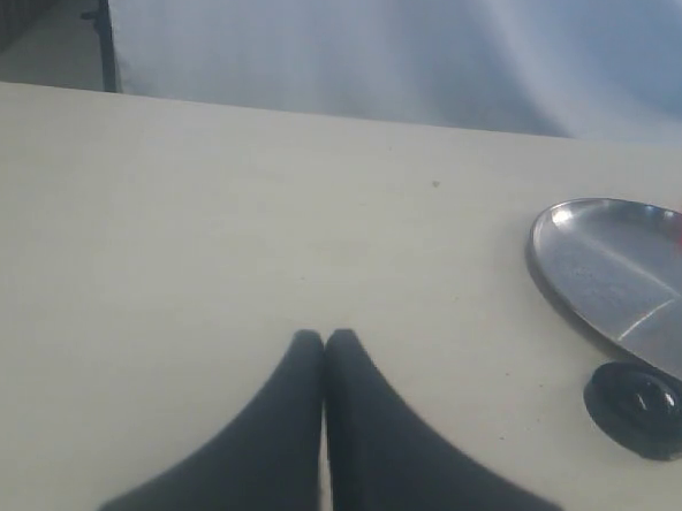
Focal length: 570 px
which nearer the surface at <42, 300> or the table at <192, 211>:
the surface at <42, 300>
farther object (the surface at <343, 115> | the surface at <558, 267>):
the surface at <343, 115>
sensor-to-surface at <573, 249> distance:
19.9in
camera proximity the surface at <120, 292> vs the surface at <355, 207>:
the surface at <120, 292>
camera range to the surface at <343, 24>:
30.0in
